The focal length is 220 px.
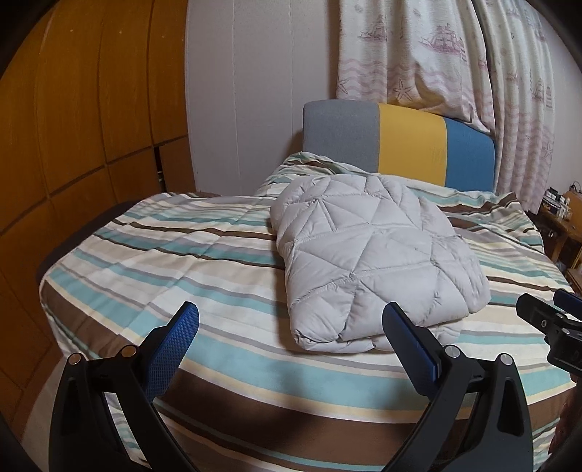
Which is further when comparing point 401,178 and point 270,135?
point 270,135

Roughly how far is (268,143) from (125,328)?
1.391 m

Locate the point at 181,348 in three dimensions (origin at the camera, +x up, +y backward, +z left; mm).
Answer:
(-48, -85, 50)

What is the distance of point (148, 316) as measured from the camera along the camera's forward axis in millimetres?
274

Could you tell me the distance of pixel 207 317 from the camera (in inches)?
11.40

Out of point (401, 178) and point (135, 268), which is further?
point (401, 178)

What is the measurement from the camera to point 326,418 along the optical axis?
0.569ft

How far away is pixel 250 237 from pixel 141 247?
26.6cm

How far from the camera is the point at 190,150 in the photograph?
1522 mm

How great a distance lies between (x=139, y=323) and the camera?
0.857 ft

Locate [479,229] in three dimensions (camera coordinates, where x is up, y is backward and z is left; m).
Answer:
(0.039, -0.479, -0.539)

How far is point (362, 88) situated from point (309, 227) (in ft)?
3.883

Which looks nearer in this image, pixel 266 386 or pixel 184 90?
pixel 266 386

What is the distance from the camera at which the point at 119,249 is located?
43.1cm

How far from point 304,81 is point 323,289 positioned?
4.468 ft

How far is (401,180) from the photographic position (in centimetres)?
95.5

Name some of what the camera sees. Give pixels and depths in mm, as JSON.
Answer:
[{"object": "striped bed cover", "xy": [164, 261], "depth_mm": 398}, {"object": "grey quilted jacket", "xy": [375, 261], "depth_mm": 238}]

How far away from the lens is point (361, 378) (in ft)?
0.691
